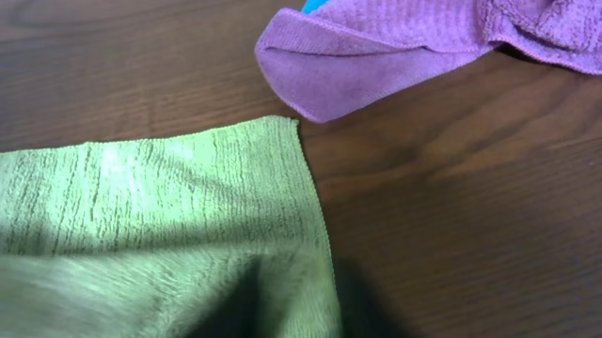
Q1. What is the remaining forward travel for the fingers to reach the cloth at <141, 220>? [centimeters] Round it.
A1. 8 centimetres

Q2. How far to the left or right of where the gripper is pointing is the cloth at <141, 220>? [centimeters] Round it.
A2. left 10 centimetres

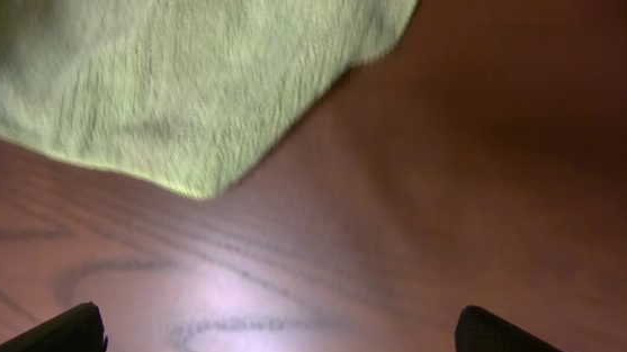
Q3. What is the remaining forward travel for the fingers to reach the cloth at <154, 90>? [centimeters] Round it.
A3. 16 centimetres

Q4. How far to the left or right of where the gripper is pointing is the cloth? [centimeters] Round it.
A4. left 8 centimetres

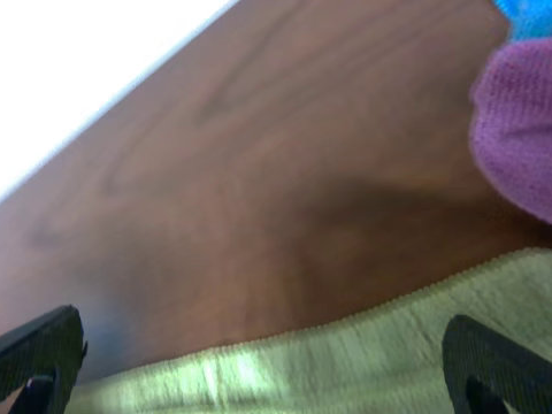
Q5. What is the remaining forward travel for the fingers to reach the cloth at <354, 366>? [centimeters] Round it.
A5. 3 centimetres

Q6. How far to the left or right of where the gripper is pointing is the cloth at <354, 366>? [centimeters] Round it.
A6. right 3 centimetres

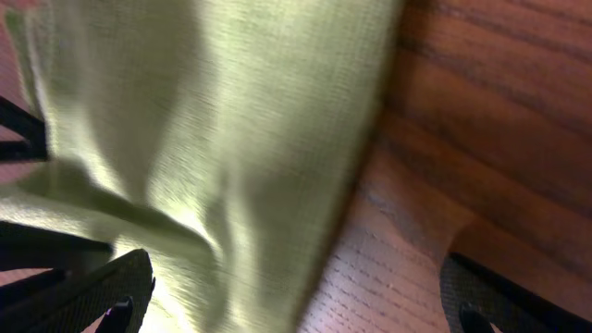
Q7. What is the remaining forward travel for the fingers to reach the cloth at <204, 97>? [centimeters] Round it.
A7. 5 centimetres

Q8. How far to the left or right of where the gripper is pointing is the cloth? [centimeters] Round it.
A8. left 3 centimetres

